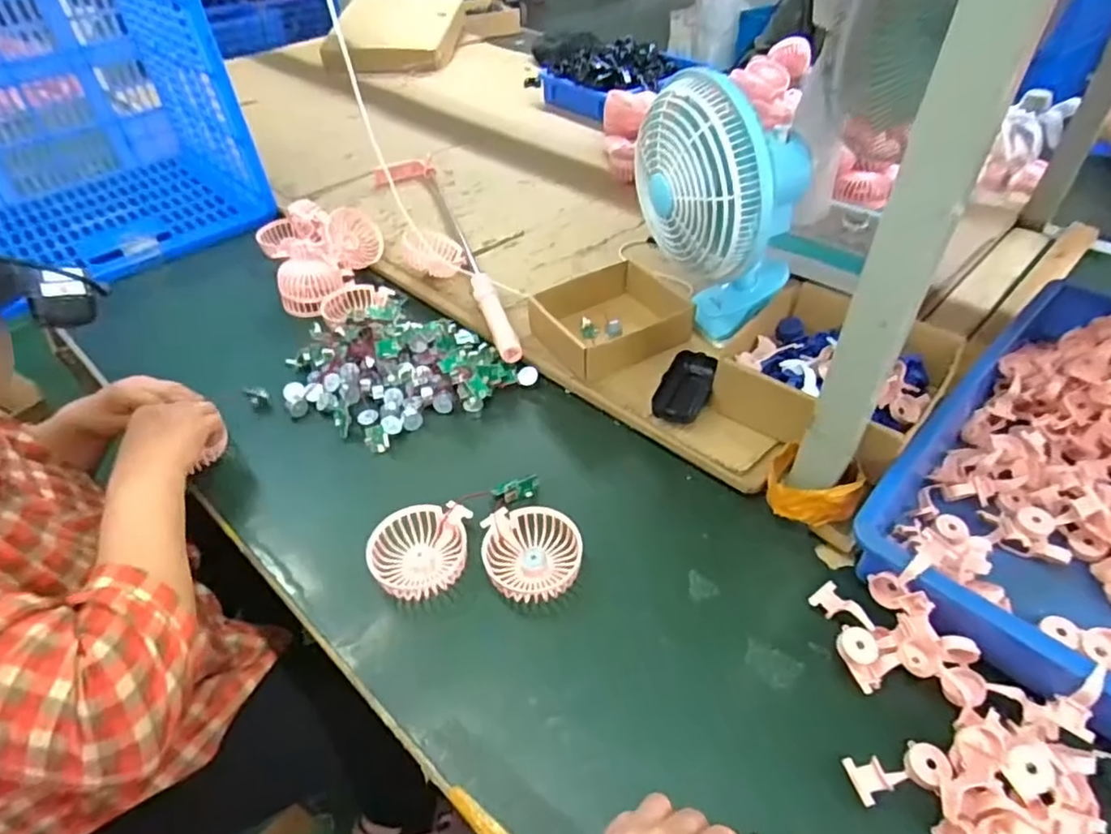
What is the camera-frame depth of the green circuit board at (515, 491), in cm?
64.4
